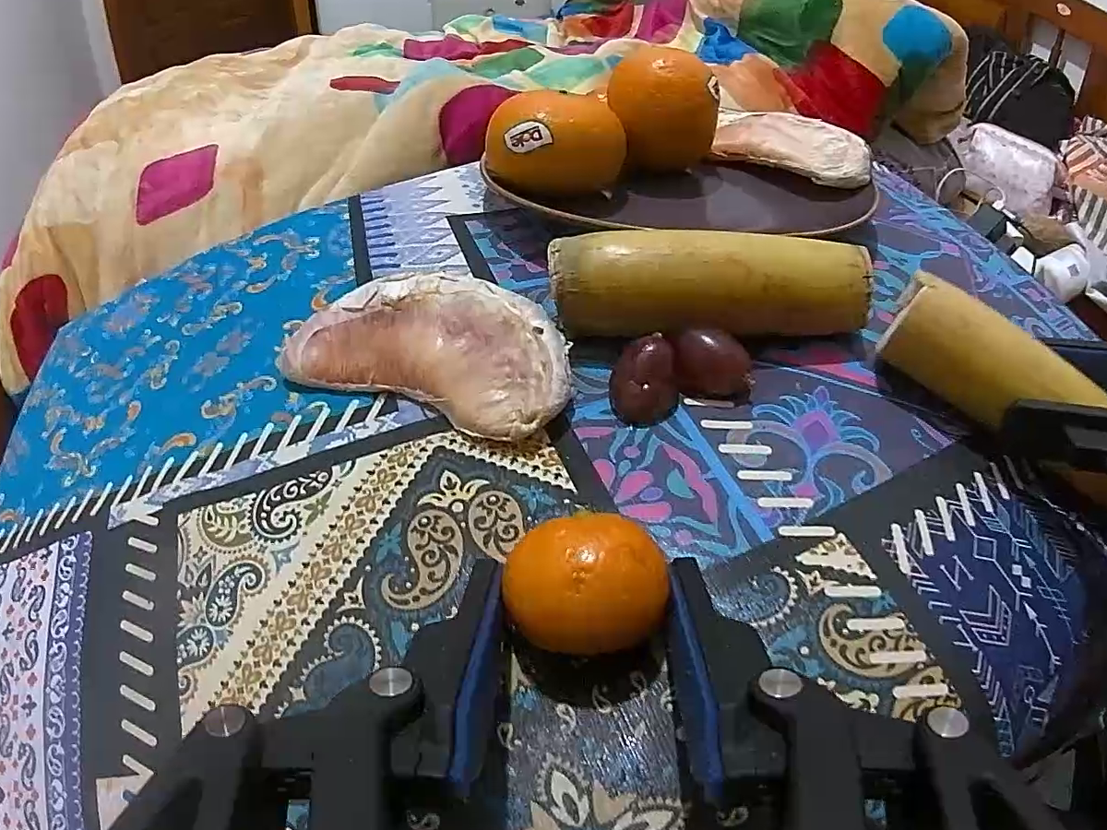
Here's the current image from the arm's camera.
With pixel x growing to the right, is the x of the small tangerine @ (586, 582) minus the x of the peeled pomelo segment positive or negative?

negative

To bring the small tangerine @ (586, 582) toward the peeled pomelo segment, should the gripper drag it leftward in the image?

no

Should the photographer's focus distance for the small tangerine @ (586, 582) be set nearer or farther compared with that for the peeled pomelo segment?

nearer

Would the small tangerine @ (586, 582) lead if the peeled pomelo segment and the small tangerine @ (586, 582) got reeled in toward the camera together?

yes

